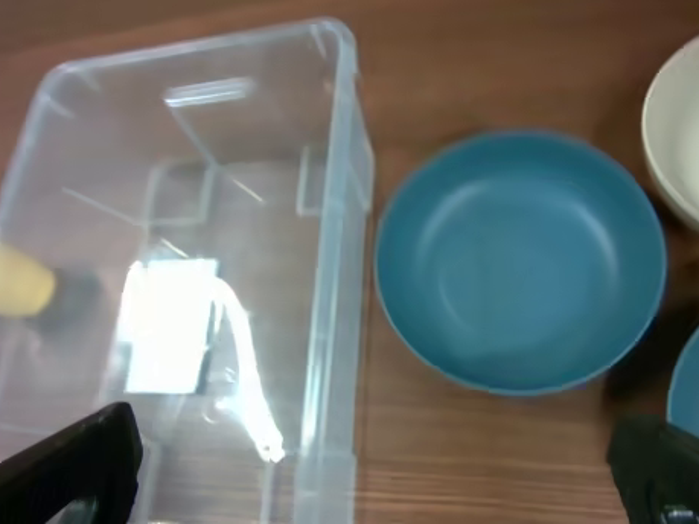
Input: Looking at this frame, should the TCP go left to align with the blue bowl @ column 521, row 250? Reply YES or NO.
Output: NO
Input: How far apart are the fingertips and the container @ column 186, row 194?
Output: 0.450 meters
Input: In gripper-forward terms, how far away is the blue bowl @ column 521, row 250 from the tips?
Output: 0.285 meters
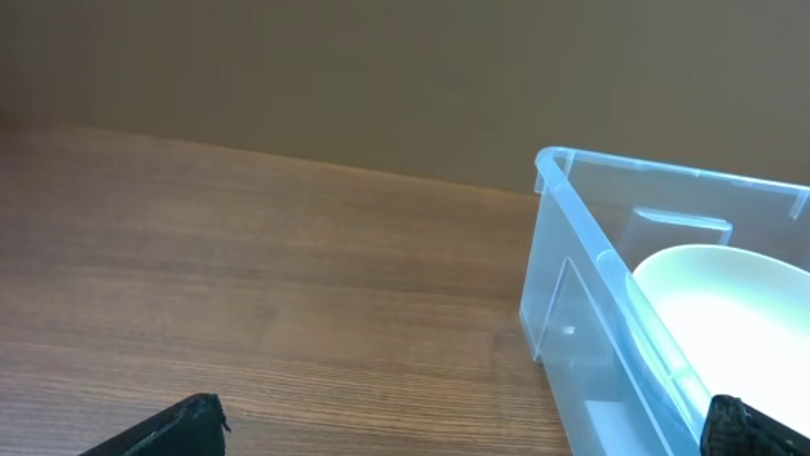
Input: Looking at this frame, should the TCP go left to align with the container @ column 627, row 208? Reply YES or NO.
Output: NO
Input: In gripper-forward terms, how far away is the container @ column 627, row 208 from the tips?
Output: 0.301 meters
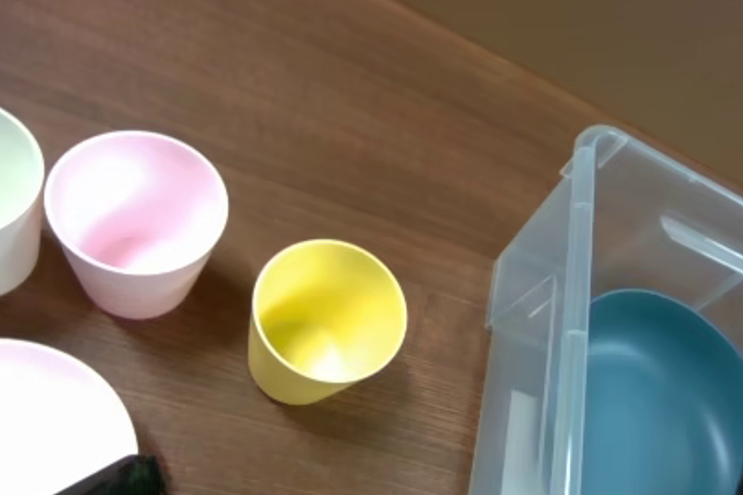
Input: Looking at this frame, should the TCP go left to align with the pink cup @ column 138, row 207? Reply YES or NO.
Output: YES
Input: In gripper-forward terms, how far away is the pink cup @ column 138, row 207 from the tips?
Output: 0.239 meters
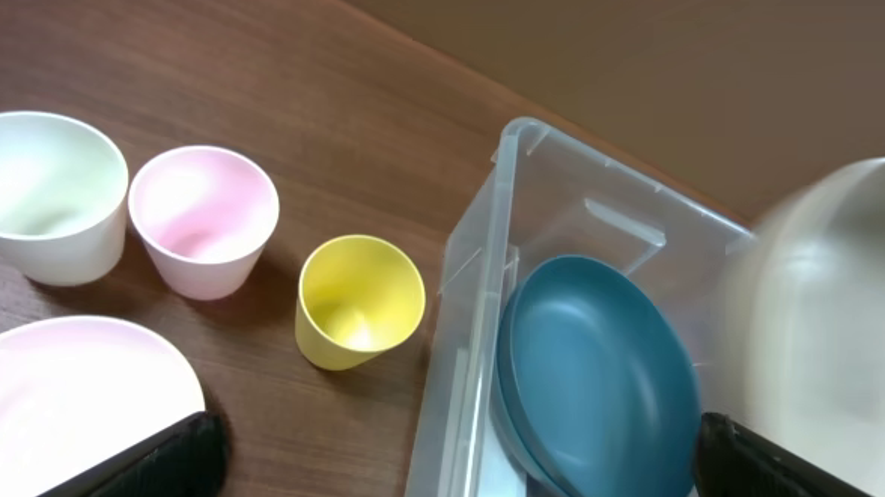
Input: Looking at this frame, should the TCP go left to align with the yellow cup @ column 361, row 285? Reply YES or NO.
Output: YES
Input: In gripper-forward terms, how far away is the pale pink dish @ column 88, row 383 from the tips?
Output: 0.147 meters
